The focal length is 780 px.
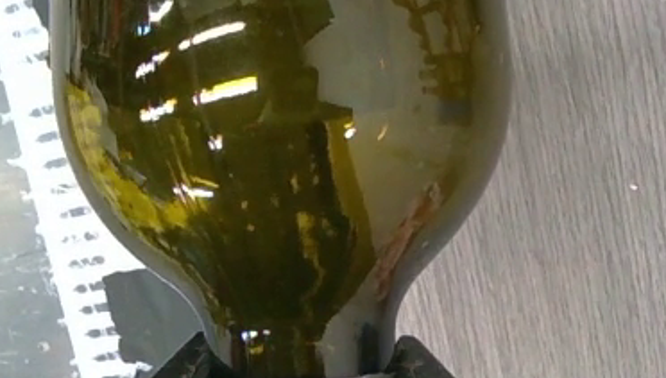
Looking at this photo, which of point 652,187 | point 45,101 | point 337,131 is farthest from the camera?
point 45,101

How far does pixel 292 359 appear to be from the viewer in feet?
0.352

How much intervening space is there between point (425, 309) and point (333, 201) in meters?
0.214

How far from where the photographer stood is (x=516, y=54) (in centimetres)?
29.1

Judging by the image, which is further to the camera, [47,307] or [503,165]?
[47,307]

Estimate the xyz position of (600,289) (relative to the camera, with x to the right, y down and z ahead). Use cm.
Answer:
(10.2, 3.9, 29.4)

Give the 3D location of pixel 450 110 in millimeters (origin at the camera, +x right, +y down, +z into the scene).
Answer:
(16, -11, 108)

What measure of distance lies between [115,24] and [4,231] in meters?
0.263

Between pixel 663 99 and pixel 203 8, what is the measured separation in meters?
0.228

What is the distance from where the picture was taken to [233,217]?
0.337 ft

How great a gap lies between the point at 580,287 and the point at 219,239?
0.223 m

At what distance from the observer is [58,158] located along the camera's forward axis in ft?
1.080

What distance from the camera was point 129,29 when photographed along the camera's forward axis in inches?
4.07

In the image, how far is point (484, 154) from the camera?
0.115m

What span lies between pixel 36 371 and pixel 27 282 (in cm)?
4.2

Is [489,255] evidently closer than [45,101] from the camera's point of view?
Yes

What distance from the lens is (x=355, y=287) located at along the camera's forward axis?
10.8 centimetres

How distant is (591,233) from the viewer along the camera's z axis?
293 millimetres

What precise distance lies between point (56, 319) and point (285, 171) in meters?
0.271

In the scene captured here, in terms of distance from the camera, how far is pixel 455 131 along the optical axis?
108 millimetres

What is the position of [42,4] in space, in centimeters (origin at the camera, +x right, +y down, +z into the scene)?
(-11.8, -7.4, 31.9)

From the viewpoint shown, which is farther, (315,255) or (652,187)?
(652,187)

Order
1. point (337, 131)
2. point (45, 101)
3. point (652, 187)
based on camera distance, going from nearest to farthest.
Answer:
1. point (337, 131)
2. point (652, 187)
3. point (45, 101)
